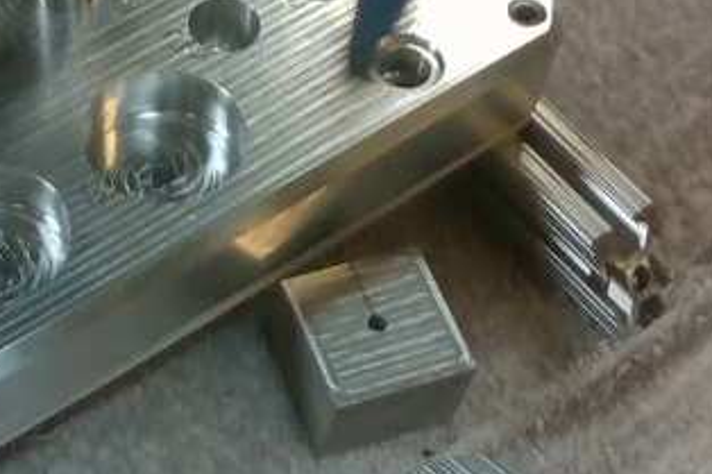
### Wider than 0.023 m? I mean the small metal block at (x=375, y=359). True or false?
true

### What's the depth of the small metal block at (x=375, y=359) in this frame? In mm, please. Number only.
346

